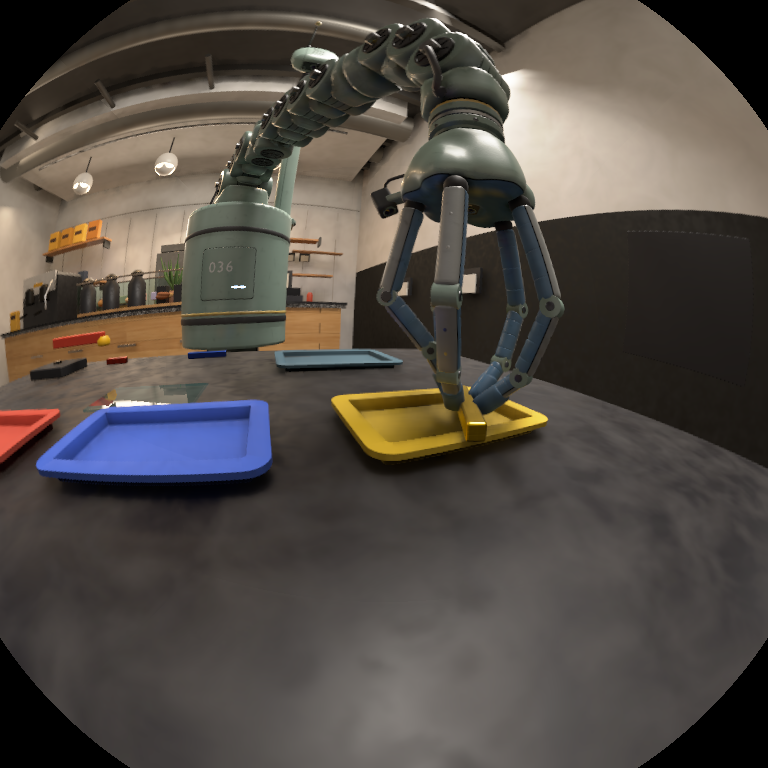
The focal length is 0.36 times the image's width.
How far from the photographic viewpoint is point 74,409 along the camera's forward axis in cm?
15.1

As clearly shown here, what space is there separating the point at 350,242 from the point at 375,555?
561.9 cm

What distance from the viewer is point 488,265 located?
6.685 feet

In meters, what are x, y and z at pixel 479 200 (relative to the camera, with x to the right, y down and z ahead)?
(0.061, -0.118, 0.144)

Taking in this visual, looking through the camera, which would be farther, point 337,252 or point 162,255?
point 337,252

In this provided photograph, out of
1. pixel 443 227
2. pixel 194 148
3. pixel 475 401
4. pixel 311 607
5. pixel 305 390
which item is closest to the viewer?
pixel 311 607

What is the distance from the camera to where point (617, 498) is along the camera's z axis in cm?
10.7

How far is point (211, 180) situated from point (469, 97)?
587.7 centimetres

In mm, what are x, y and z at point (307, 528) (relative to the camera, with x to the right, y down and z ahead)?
(-30, 57, 96)

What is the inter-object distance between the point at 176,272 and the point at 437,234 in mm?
3189

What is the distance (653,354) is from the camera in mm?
568

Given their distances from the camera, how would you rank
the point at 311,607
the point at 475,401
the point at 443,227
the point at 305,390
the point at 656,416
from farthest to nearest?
1. the point at 656,416
2. the point at 305,390
3. the point at 475,401
4. the point at 443,227
5. the point at 311,607

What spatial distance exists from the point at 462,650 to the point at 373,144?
487.1cm

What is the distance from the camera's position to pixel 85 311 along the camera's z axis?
1.95 m

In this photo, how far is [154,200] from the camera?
121.07 inches

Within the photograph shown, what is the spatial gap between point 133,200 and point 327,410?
6408 mm

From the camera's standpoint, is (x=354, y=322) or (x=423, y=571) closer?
(x=423, y=571)

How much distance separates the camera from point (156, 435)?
5.54 inches

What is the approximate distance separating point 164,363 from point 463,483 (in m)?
0.49

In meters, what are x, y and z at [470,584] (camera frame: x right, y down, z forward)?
(0.029, 0.067, 0.072)

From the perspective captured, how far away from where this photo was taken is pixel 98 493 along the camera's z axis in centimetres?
7.8

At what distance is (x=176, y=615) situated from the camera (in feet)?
0.15

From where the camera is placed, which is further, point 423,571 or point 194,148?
point 194,148
